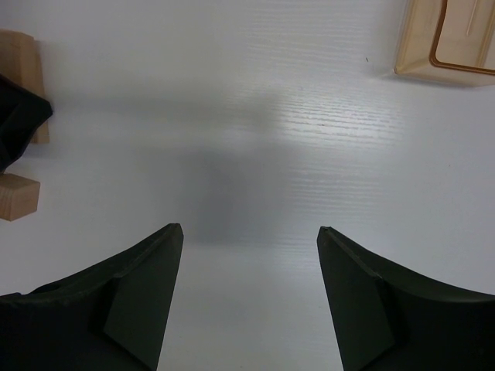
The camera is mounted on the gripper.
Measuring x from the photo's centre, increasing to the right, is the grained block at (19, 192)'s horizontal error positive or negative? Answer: Negative
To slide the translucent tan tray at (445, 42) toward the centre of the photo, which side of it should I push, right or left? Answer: Right
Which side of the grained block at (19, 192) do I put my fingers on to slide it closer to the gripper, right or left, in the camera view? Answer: Left
